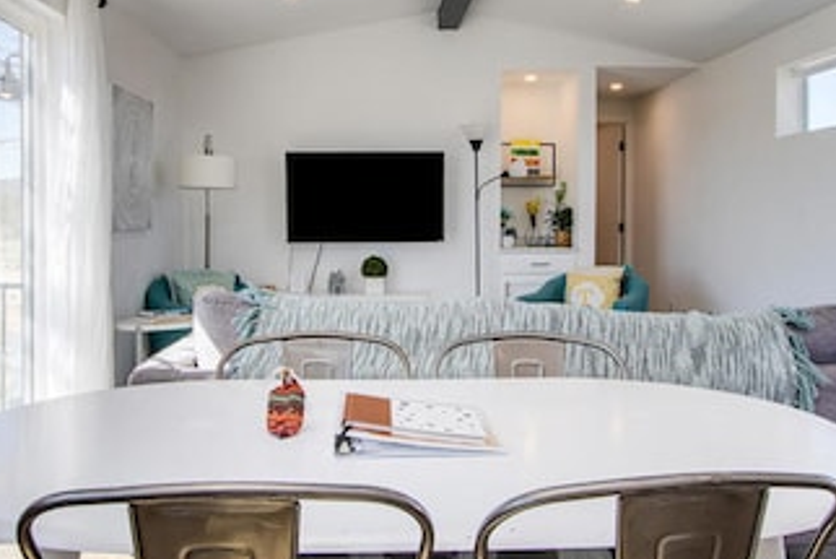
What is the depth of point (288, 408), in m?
1.300
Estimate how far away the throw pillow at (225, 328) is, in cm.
262.6
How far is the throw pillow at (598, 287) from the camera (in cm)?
425.8
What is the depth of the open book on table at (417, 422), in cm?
125.2
